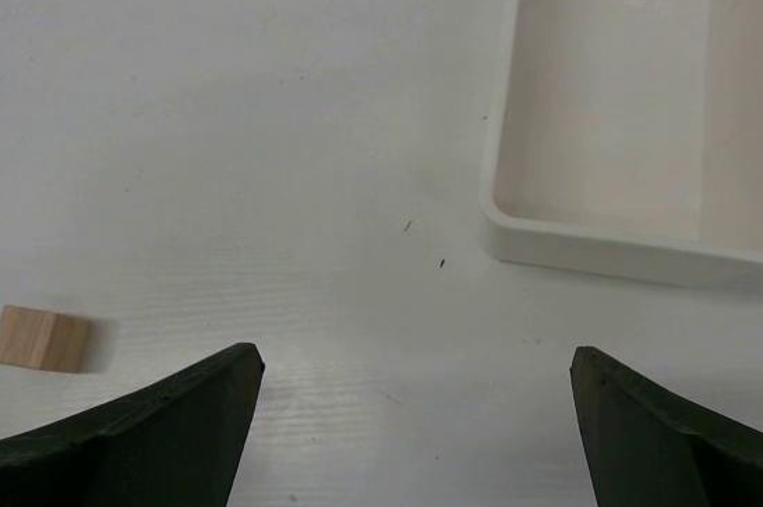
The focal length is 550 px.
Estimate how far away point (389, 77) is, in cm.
33.9
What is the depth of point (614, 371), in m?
0.120
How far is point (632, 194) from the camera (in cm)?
32.1
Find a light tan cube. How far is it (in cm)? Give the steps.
Location: (34, 340)
Edges: (34, 368), (44, 311)
Size in pixels = √((44 − 34)² + (368 − 311)²) = 58 px
Real size ≈ 2.9 cm
Distance from the camera = focal length × real size / size in pixels = 550 × 2.9 / 58 = 27.5 cm
